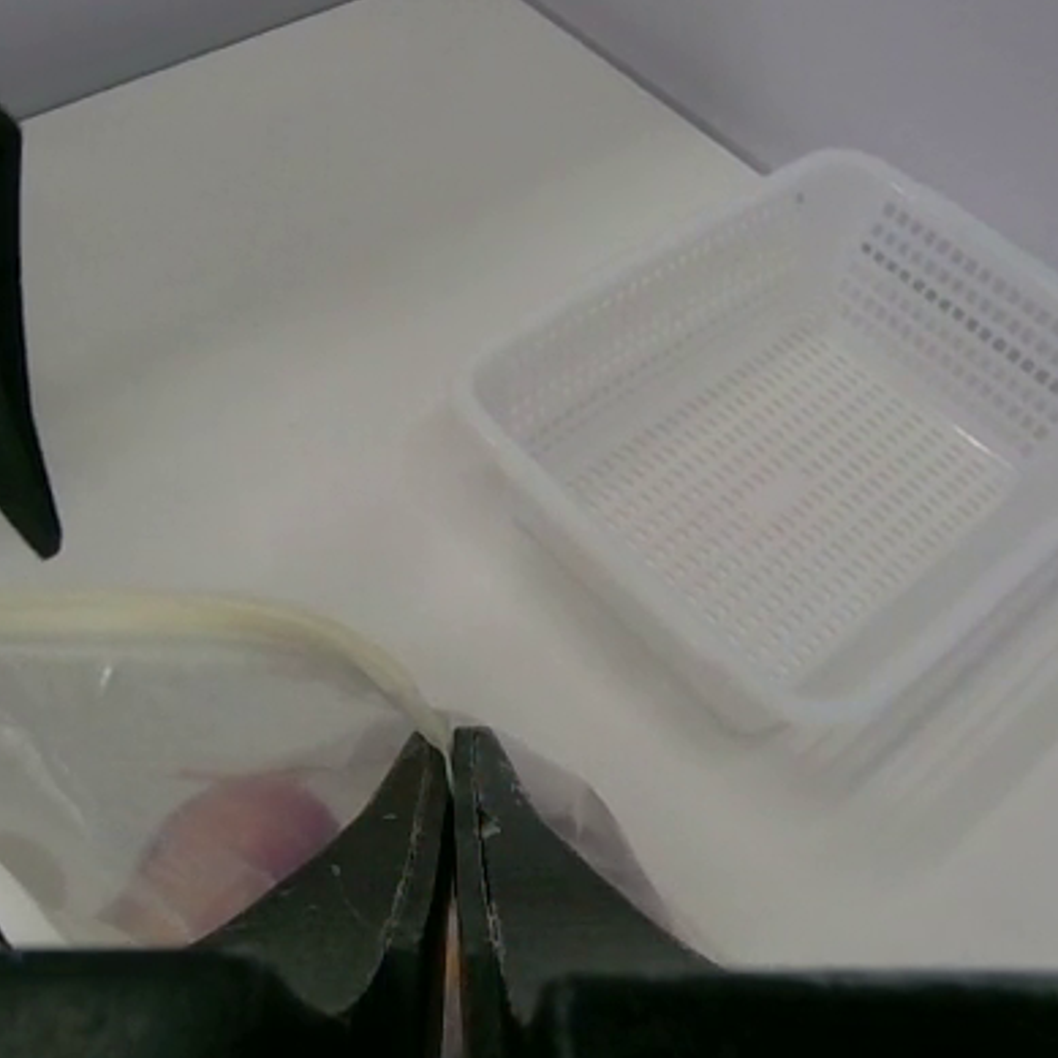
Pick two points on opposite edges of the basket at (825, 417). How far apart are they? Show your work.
Real span ~ 26.4 cm
Opposite edges: (658, 248), (1002, 600)
Span in the image = sqrt((1002 - 658)**2 + (600 - 248)**2) = 492 px
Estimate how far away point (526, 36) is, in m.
0.875
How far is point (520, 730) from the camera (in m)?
0.546
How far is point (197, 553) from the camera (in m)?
0.585
